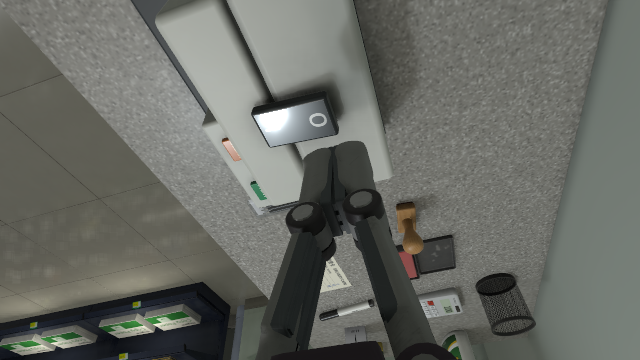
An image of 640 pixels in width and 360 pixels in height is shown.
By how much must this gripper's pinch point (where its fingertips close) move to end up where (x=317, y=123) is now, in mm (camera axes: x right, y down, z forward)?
(-8, -27, 31)

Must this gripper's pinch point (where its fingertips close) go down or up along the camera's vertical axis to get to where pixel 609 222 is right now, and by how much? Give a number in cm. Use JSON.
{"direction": "down", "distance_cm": 5.4}

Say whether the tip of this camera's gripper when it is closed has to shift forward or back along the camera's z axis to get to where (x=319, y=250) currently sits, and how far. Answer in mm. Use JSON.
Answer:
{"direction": "back", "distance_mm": 26}

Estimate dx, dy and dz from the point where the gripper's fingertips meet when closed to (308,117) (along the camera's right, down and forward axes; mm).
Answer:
(-12, -29, 29)

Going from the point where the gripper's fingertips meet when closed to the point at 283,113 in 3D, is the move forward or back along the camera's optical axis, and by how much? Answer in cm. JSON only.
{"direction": "forward", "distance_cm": 2.9}

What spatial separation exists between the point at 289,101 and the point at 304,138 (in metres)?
0.020

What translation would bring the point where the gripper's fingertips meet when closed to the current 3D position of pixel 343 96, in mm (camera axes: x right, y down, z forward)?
(4, -39, 32)

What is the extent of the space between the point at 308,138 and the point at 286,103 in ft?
0.067

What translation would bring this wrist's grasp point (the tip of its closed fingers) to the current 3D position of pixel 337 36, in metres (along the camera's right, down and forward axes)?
(0.000, -0.059, 0.012)

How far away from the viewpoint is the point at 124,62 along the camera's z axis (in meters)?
0.391

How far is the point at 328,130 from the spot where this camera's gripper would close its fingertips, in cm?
4.1

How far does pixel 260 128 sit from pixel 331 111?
0.113ft

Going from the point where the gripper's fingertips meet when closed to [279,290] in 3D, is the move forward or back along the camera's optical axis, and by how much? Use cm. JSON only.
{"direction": "back", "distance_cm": 4.3}

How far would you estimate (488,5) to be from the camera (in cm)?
36.1

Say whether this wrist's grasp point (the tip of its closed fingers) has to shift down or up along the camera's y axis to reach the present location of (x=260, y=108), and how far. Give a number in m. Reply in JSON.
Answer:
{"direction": "up", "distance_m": 0.034}

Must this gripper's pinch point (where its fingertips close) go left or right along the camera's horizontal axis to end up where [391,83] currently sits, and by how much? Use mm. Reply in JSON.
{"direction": "right", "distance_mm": 78}

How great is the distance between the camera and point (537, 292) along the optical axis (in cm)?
80.2

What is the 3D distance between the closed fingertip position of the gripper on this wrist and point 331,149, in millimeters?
15

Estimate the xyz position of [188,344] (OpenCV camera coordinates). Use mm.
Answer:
(-925, 1157, 2497)

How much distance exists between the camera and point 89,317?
2.478 metres
